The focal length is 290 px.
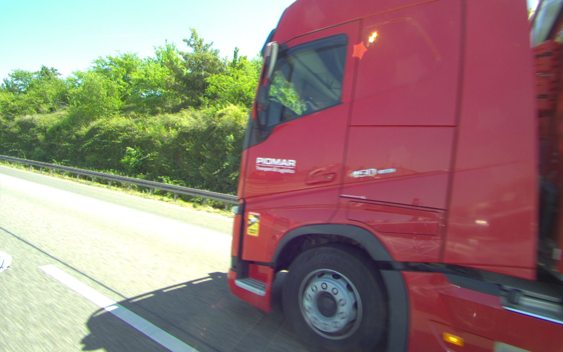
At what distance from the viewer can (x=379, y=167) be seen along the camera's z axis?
2380 millimetres

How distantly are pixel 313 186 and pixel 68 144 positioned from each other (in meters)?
30.4

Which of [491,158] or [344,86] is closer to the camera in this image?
[491,158]

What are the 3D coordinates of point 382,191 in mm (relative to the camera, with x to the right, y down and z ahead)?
(817, 62, 2366)

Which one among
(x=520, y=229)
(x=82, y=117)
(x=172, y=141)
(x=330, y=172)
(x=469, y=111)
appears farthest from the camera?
(x=82, y=117)

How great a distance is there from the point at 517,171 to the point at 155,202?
13317mm

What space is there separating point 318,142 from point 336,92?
1.71 feet

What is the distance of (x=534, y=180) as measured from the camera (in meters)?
1.92

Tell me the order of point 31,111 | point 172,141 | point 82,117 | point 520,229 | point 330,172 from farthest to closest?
point 31,111 → point 82,117 → point 172,141 → point 330,172 → point 520,229

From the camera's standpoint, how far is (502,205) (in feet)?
6.40

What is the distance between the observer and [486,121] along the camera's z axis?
2035mm

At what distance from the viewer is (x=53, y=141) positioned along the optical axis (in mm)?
27588

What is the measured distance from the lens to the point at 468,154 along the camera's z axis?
6.80 ft

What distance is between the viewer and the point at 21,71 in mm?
39836

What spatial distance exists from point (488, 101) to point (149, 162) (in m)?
20.4

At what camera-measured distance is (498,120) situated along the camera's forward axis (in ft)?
6.58

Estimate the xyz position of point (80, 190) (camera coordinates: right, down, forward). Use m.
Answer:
(-9.75, 0.31, 13.96)

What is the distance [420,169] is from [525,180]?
0.64 m

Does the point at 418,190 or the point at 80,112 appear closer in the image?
the point at 418,190

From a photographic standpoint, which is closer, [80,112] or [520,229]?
[520,229]

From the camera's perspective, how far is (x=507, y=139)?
1969 millimetres

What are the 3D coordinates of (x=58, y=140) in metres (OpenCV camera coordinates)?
(-21.37, -3.97, 27.61)

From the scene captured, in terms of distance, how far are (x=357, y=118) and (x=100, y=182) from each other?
74.4 feet
